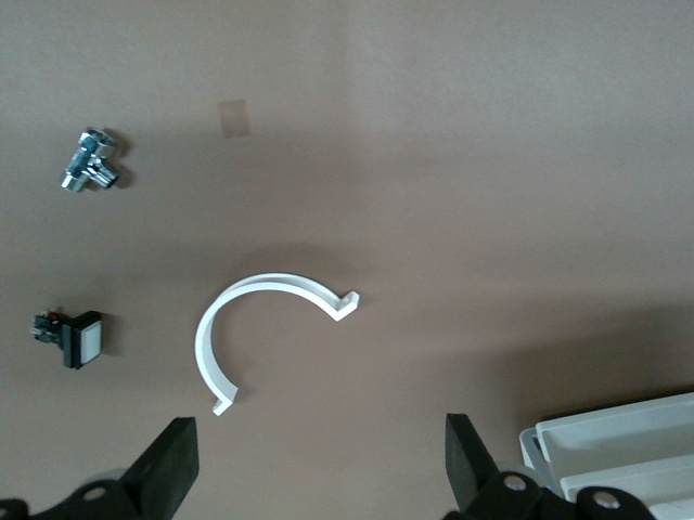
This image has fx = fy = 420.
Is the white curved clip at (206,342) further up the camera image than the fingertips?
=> yes
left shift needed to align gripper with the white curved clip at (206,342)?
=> yes
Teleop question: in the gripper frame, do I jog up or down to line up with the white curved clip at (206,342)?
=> down
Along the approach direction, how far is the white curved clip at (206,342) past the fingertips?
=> about 259mm
